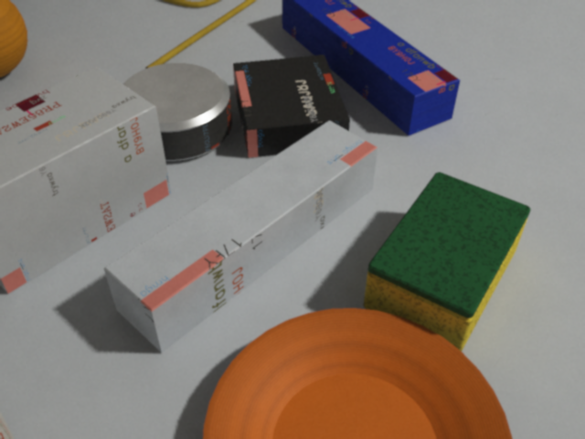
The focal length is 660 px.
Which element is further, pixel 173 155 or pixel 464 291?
pixel 173 155

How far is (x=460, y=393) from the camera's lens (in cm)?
33.3

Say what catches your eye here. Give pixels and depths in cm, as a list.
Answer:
- box (285, 101): 48.8 cm
- sponge (446, 257): 36.3 cm
- can (186, 107): 46.9 cm

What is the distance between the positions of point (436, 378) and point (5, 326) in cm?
24.3

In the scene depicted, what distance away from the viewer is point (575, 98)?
539 mm

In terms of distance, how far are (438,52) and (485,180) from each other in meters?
0.172

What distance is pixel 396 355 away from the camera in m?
0.351

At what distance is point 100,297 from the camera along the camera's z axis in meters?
0.392

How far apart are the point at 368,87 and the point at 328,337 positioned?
24.2cm

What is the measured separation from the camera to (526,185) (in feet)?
1.521

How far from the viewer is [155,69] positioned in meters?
0.504

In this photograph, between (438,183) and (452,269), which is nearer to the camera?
(452,269)

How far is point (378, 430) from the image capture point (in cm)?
32.9

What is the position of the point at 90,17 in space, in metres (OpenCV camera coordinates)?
(-0.194, -0.194, 0.630)

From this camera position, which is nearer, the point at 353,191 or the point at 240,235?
the point at 240,235

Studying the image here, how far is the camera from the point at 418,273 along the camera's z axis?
0.355 m

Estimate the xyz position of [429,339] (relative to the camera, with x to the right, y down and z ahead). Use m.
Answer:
(0.073, 0.064, 0.350)

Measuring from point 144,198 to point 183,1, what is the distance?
0.285 metres
